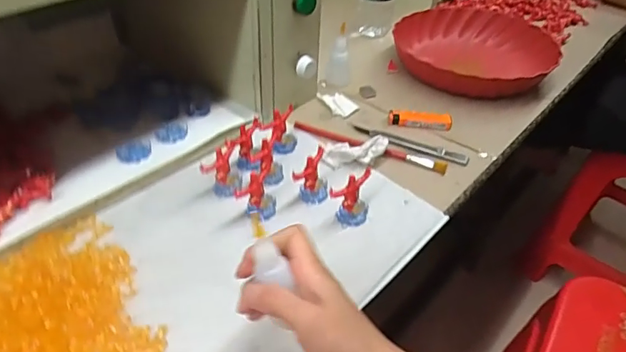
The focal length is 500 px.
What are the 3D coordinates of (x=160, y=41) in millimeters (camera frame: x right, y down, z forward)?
(-235, -208, 774)

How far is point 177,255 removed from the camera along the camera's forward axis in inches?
18.07

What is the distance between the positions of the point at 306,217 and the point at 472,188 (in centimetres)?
19.7

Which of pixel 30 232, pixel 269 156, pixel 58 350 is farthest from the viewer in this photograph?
pixel 269 156

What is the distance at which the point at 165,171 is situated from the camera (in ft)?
1.82

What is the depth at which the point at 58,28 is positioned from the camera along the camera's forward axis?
694 mm

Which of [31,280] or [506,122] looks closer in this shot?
[31,280]

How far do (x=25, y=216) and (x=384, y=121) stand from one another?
0.43 meters

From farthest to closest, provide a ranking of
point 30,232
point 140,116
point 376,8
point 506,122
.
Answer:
1. point 376,8
2. point 506,122
3. point 140,116
4. point 30,232

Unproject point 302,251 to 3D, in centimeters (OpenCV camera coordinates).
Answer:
(-0.7, 5.2, 34.1)

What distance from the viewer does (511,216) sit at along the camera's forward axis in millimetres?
1330

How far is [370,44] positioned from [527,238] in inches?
30.82

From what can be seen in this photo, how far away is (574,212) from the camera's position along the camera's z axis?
4.134ft

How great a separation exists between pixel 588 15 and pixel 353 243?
77.0cm

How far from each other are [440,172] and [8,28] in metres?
0.54

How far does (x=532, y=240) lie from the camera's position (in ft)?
4.40

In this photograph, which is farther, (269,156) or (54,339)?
(269,156)

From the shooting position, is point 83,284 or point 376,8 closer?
point 83,284

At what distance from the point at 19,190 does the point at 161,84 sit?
239 millimetres

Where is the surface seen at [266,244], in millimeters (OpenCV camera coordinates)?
(-31, 46, 332)

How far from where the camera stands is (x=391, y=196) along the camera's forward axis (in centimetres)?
54.8

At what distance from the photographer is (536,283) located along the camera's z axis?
1.39 metres

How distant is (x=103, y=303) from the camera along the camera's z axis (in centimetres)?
41.3
